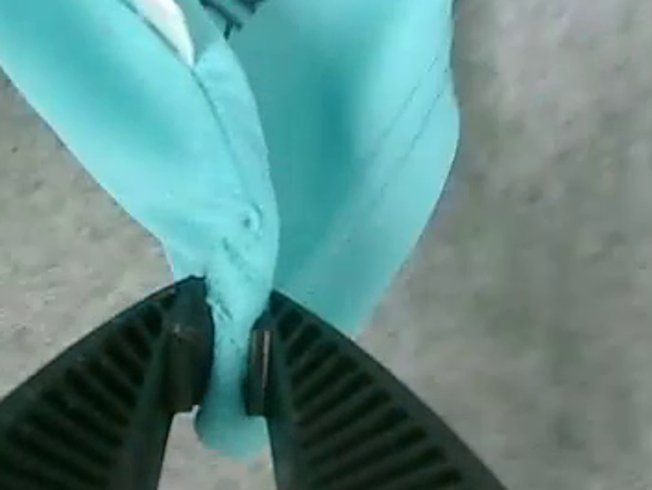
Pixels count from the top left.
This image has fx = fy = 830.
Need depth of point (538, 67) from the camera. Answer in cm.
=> Roughly 26.7 cm.
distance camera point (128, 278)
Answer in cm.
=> Close to 25.7 cm.
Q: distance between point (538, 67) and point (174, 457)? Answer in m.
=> 0.173 m
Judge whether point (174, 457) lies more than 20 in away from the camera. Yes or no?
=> no
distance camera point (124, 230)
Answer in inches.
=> Around 9.9 in.
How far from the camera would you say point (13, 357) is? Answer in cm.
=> Its depth is about 25.6 cm.
